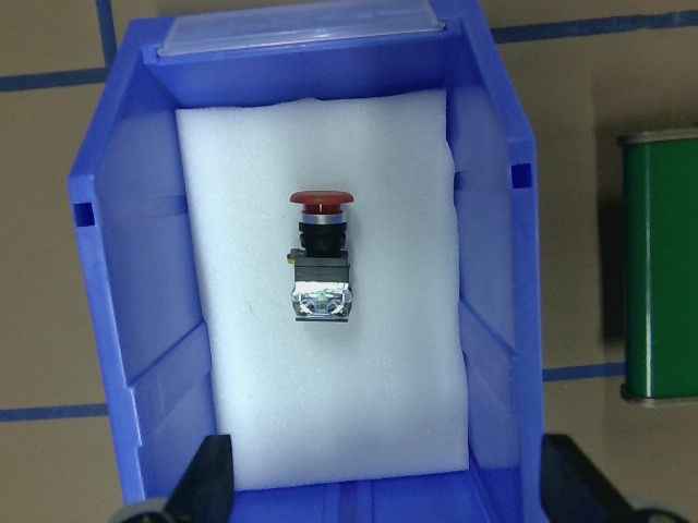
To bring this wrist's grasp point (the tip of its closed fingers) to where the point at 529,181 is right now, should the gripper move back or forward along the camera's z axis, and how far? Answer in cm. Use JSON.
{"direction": "forward", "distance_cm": 5.5}

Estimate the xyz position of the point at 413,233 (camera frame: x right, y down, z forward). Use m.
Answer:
(0.040, -0.019, 0.327)

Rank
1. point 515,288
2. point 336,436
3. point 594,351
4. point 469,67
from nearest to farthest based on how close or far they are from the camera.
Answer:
point 515,288 < point 469,67 < point 336,436 < point 594,351

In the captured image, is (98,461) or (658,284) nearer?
(658,284)

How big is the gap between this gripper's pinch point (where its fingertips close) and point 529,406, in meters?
0.098

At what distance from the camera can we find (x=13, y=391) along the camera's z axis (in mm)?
377

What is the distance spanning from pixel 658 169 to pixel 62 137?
378 millimetres

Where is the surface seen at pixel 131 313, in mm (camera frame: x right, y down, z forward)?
(-106, 24, 244)

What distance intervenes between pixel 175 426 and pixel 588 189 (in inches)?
12.10

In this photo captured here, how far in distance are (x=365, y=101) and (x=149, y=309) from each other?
17.7 centimetres

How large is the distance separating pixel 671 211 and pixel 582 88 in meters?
0.108

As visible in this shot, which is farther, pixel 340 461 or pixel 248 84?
pixel 340 461

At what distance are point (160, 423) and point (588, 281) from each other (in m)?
0.295

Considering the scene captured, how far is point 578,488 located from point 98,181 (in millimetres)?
215

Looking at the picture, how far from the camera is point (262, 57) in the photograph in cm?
27.9

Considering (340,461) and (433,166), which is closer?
(433,166)

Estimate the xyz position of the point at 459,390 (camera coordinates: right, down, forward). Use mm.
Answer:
(73, 86, 342)

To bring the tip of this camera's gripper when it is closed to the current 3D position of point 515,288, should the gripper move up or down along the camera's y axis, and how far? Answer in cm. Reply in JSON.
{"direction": "up", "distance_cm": 4.7}

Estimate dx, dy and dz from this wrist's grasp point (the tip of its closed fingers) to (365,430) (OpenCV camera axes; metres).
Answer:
(-0.003, 0.058, 0.187)

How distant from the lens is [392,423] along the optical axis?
1.136 ft

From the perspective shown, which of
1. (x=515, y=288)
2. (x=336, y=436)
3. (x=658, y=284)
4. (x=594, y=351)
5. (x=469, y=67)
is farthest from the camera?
(x=594, y=351)

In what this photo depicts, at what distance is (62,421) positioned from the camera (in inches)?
14.96

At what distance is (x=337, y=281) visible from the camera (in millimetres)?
302

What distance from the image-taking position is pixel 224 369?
0.342 m

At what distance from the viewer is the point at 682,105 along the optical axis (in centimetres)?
34.4

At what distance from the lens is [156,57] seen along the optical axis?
27.8 cm

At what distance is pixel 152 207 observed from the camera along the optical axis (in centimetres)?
27.6
